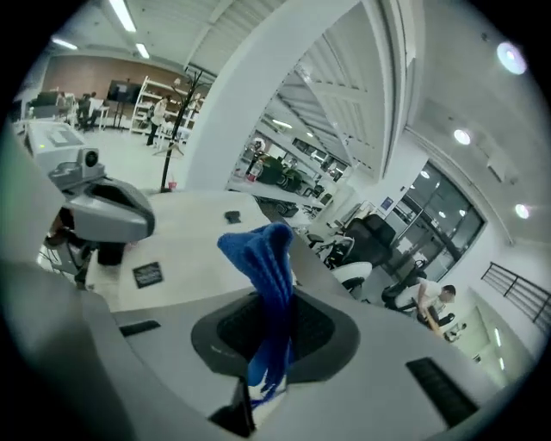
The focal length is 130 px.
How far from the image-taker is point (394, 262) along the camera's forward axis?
392.1 centimetres

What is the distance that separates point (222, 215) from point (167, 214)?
10.2 centimetres

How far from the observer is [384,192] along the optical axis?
13.152ft

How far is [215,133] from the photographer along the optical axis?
451 mm

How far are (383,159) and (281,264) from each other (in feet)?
12.63

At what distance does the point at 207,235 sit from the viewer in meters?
0.20

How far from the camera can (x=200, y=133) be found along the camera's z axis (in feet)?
1.36

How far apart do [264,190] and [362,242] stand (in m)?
1.03

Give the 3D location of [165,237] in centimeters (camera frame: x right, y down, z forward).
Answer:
(-17.4, 2.5, 16.1)

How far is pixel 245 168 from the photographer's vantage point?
0.83 m

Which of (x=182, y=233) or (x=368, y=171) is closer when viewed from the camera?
(x=182, y=233)

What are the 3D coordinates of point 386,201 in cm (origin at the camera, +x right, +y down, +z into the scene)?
(398.5, -74.7, 395.5)

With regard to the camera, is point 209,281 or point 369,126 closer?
point 209,281

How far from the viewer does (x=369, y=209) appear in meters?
4.25

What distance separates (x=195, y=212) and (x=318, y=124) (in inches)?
60.72

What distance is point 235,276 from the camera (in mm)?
182

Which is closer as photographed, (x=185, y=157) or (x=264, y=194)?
(x=185, y=157)
